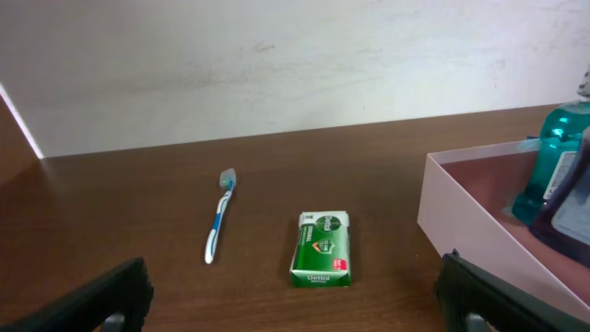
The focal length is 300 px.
Query: The surface at x=180, y=88 further away than the surface at x=532, y=250? Yes or no?
Result: Yes
Query: depth from camera for the surface at x=384, y=313
(Unit: centimeters)
Result: Roughly 25.9 centimetres
Query: How far does the surface at x=306, y=210 lie from the point of view of this shot, in centimeters?
Result: Roughly 39.5 centimetres
Query: At what distance from the camera does the surface at x=169, y=29 appear, in centimeters?
Result: Roughly 52.5 centimetres
Query: How far does the surface at x=457, y=187 lie from the point of view of this shot, in centimeters?
Result: Roughly 25.8 centimetres
Query: how far apart the surface at x=384, y=313 and the surface at x=306, y=210
(Unit: centimeters)
Result: Roughly 16.5 centimetres
Query: The surface at x=31, y=86 and the surface at x=180, y=88: distance, in centimeters?
Result: Roughly 28.3 centimetres
